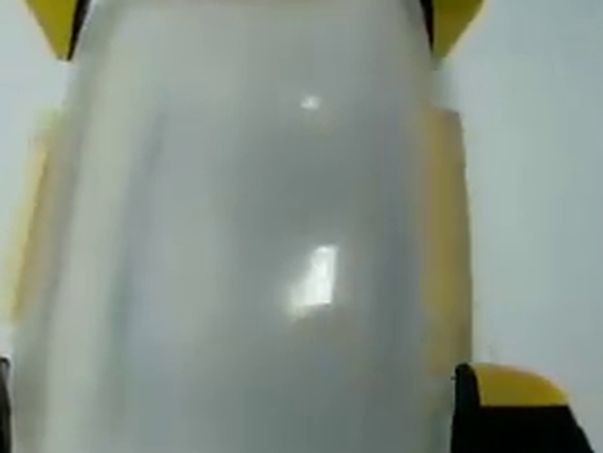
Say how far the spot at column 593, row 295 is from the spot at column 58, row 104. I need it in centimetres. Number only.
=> 26
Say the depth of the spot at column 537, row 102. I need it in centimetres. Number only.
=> 19
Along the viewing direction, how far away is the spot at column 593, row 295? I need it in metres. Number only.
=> 0.17
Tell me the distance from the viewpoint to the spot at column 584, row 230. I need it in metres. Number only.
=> 0.18
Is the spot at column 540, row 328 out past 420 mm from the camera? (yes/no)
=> No.
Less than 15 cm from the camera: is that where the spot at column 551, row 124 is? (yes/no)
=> No.
